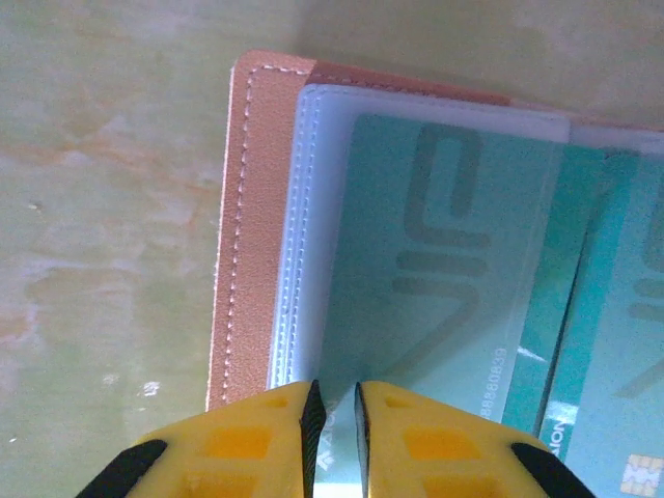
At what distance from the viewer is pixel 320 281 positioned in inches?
3.33

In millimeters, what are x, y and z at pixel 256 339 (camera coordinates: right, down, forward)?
(-17, 21, 93)

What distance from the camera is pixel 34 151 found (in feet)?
0.26

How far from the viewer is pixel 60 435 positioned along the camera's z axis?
9.0 centimetres

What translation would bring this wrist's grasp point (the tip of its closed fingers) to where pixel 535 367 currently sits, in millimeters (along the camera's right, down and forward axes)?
(47, -2, 0)

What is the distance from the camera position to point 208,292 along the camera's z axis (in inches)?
3.58

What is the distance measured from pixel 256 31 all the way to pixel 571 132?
0.07 metres

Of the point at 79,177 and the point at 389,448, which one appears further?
the point at 79,177

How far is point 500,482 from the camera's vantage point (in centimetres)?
5.4

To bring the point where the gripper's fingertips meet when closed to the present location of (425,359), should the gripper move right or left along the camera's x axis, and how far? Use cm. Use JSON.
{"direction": "right", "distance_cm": 2.0}

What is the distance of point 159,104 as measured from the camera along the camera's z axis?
83mm

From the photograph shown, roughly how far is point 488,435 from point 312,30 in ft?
0.28

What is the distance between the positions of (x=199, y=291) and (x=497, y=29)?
9.1 cm

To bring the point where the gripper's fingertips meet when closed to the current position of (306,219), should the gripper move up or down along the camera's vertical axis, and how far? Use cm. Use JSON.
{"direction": "up", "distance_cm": 3.6}

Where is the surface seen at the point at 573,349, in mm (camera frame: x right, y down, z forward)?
(57, 24, 96)

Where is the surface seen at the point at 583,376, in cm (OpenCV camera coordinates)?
(6.1, 3.1, 9.7)

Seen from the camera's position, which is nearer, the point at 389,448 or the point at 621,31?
the point at 389,448

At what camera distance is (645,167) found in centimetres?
8.8

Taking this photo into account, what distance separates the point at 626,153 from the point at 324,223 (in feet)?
0.22

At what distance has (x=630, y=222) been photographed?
0.297 feet

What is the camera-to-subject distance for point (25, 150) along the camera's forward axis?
0.263 feet

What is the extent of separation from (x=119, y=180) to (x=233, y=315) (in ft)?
0.12

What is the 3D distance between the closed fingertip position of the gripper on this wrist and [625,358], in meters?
0.07

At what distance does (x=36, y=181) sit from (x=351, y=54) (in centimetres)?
7.0

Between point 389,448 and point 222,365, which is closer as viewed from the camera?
point 389,448
